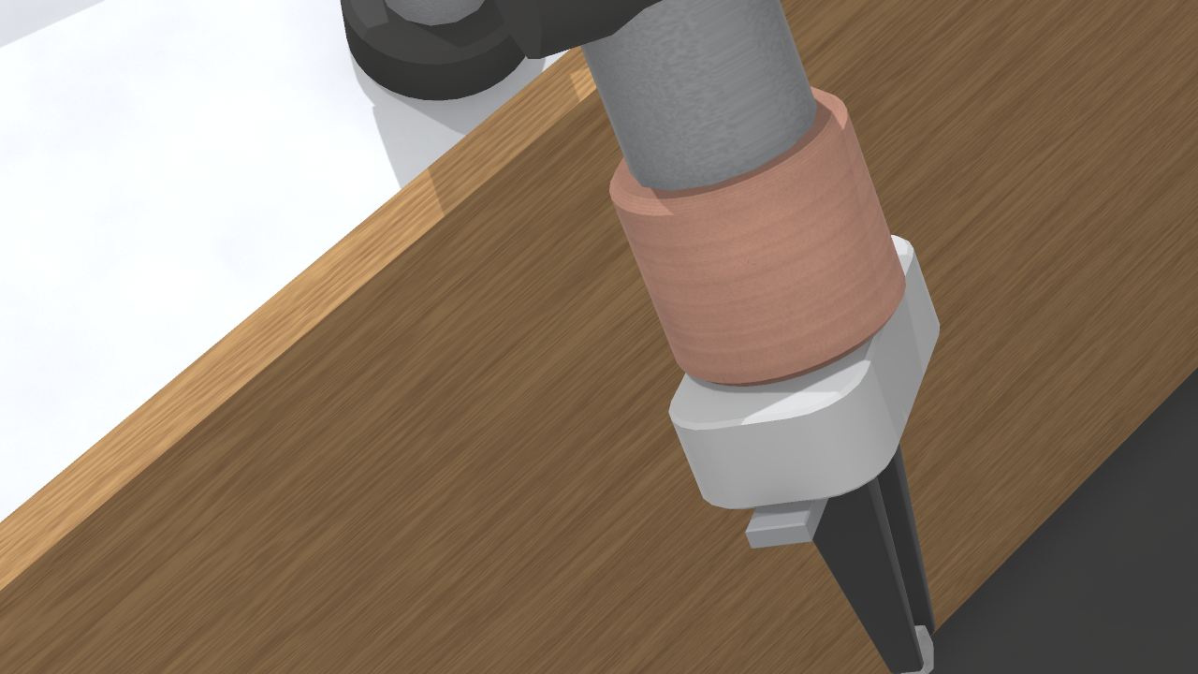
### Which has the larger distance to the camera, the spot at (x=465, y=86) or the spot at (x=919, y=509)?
The spot at (x=919, y=509).

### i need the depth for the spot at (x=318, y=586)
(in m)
About 1.089 m.

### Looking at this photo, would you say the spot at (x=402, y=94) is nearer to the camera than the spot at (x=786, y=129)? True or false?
False.

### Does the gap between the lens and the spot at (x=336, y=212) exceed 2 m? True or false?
False.

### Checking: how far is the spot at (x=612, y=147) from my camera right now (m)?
About 1.032 m.

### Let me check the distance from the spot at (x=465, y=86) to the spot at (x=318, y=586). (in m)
About 0.227 m.

